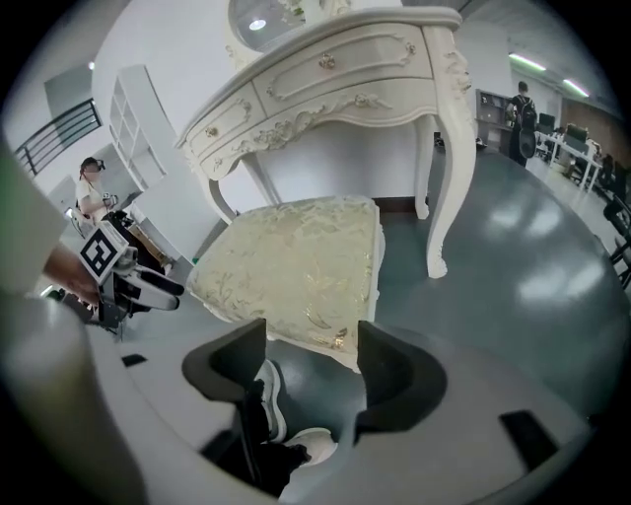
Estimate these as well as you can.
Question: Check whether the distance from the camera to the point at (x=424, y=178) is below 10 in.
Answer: no

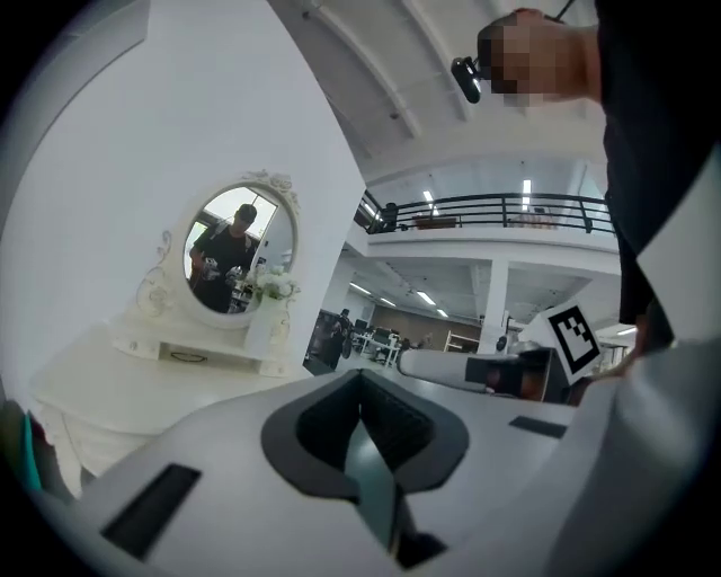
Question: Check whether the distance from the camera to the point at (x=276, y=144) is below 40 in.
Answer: yes

